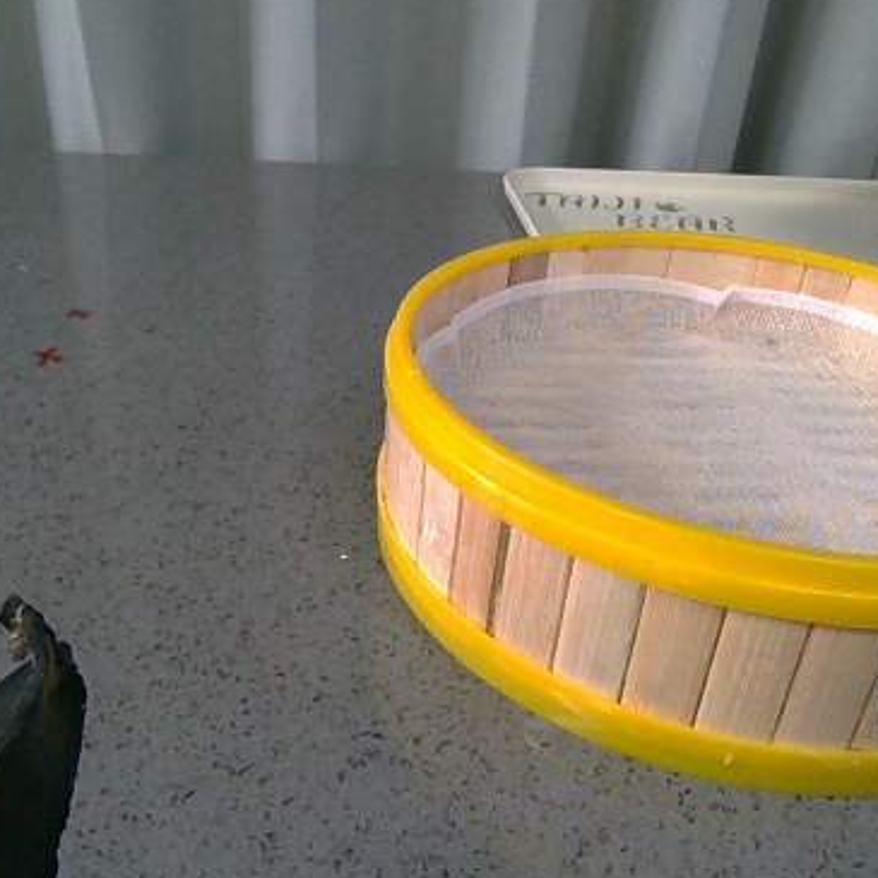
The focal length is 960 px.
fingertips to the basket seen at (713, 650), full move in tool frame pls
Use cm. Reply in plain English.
Shift 6.4 cm right, 7.2 cm down and 9.0 cm forward.
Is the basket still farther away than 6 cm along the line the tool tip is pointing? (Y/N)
Y
